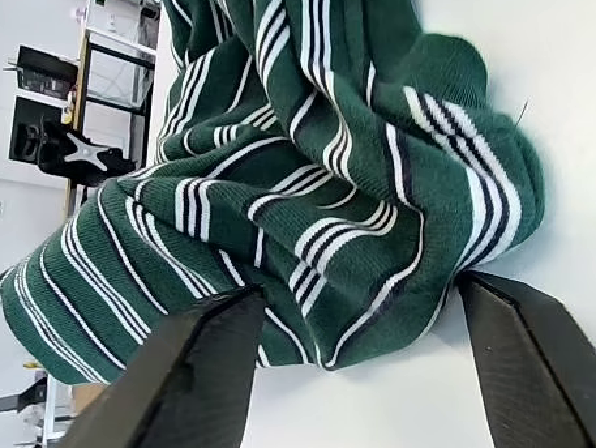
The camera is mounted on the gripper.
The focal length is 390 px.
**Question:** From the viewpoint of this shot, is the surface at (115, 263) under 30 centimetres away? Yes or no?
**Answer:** Yes.

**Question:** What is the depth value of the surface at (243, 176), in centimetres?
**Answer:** Close to 15.4 centimetres.

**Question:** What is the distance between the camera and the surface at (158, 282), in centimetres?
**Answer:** It's 13.8 centimetres away.

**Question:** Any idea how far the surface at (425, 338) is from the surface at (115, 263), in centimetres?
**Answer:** Close to 10.9 centimetres.

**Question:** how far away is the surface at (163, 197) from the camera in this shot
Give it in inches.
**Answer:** 5.3 inches.

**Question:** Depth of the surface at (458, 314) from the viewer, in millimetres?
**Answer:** Roughly 91 millimetres from the viewpoint.

